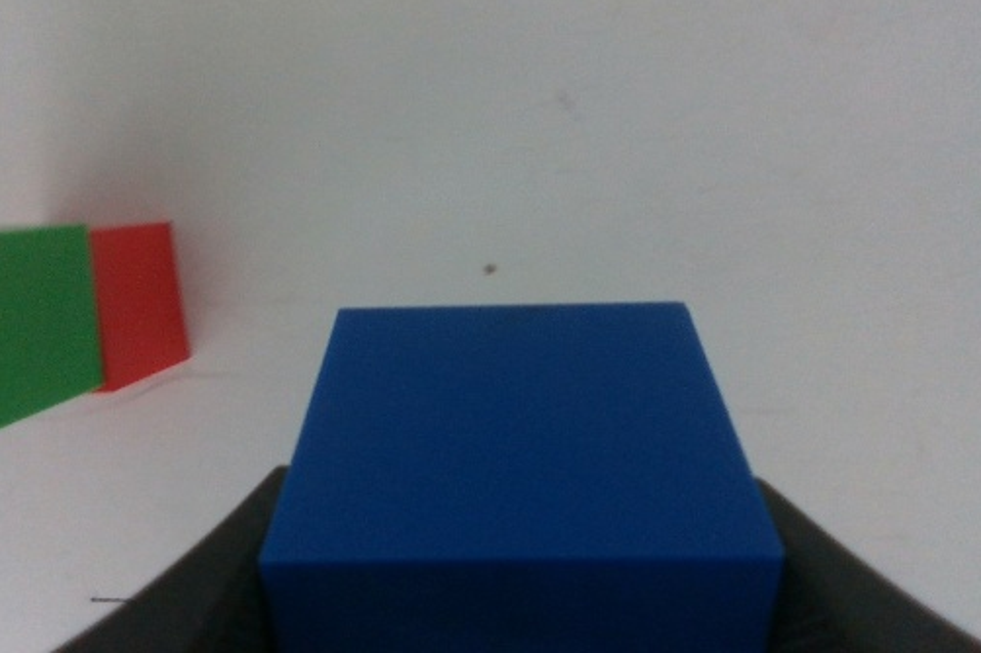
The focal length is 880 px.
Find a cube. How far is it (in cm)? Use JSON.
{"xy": [522, 462], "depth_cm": 10.2}
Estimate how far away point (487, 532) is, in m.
0.093
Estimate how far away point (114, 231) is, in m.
0.281
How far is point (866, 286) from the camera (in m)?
0.278
